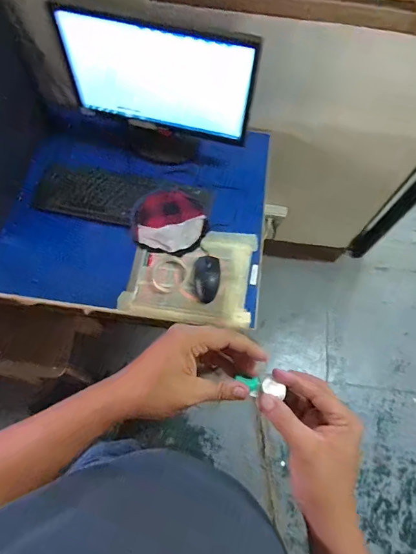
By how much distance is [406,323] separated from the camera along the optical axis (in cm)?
169.2

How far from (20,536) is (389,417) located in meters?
1.600

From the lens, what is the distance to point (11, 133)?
3.063 feet

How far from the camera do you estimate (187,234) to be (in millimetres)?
875

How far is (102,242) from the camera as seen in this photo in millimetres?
1155

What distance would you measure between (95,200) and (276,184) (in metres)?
0.768

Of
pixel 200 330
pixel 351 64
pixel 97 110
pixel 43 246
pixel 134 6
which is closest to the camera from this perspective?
pixel 200 330

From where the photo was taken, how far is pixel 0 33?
2.611ft

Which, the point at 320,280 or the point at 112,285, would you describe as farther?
the point at 320,280

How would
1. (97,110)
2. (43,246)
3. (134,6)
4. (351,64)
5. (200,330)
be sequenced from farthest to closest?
(351,64), (43,246), (97,110), (134,6), (200,330)

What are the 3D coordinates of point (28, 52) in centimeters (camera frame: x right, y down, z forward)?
(-43.1, -54.0, 86.9)

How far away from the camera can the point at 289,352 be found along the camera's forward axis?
160.6 centimetres

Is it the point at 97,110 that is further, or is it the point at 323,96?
the point at 323,96

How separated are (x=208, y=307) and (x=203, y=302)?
1.6cm

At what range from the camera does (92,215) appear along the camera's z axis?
1108mm

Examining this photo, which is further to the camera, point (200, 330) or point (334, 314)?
point (334, 314)

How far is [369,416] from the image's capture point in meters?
1.523

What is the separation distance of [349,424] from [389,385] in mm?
1356

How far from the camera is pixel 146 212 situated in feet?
3.058

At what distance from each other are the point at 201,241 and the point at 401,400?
123.6 centimetres

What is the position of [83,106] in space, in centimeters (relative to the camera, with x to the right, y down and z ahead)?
(-32.9, -45.0, 95.2)

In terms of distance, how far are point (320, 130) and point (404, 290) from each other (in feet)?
2.847

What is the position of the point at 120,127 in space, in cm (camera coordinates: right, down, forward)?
(-23.3, -39.8, 96.2)
